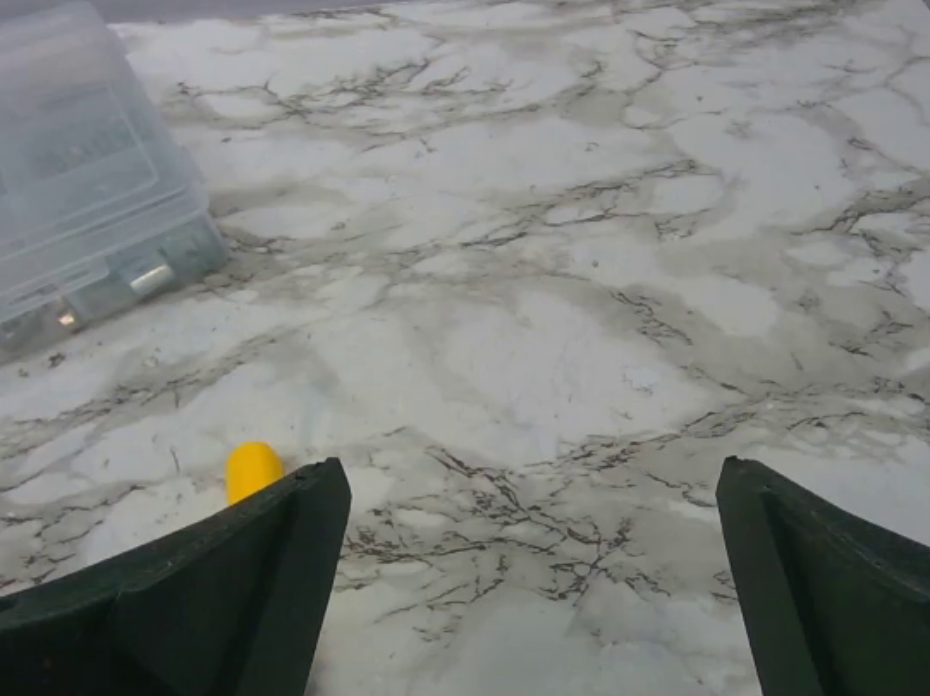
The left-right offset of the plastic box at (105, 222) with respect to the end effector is 0.176 m to the left.
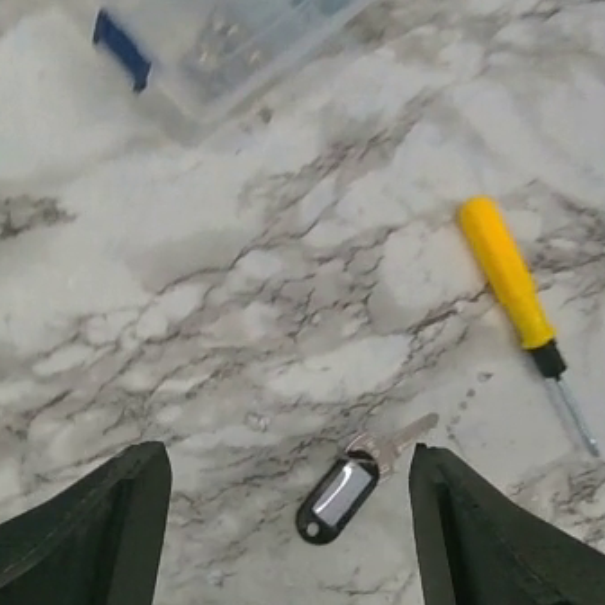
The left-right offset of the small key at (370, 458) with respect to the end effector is 0.029 m to the right.
